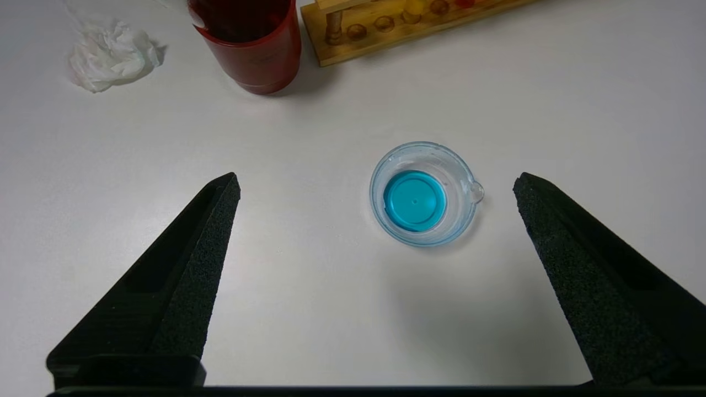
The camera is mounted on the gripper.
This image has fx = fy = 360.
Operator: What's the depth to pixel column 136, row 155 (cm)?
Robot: 33.8 cm, roughly.
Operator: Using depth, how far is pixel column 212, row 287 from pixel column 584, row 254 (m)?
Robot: Somewhere around 0.096 m.
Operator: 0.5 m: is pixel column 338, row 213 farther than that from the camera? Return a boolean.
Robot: False
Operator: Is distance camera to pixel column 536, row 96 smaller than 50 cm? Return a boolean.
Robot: True
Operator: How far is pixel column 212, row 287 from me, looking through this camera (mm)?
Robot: 98 mm from the camera.
